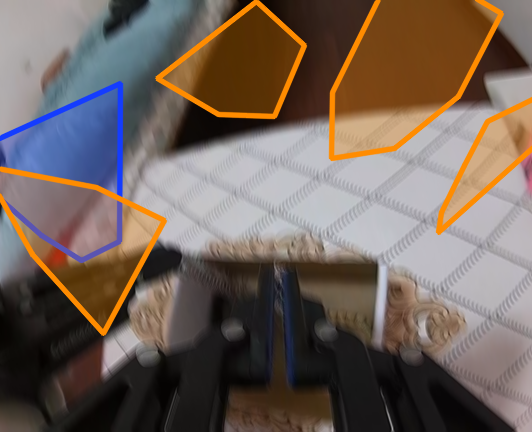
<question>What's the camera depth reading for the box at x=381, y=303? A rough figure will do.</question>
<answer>6 in</answer>
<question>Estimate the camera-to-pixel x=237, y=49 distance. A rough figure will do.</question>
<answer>54 in</answer>
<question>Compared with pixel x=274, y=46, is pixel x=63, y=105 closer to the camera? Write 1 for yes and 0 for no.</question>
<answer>1</answer>
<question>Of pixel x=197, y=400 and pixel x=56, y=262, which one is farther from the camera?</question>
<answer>Pixel x=56, y=262</answer>
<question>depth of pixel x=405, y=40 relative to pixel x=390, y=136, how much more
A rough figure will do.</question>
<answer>23 in</answer>
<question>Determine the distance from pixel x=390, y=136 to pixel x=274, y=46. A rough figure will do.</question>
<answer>48 in</answer>
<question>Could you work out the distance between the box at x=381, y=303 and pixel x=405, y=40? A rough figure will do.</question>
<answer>46 in</answer>
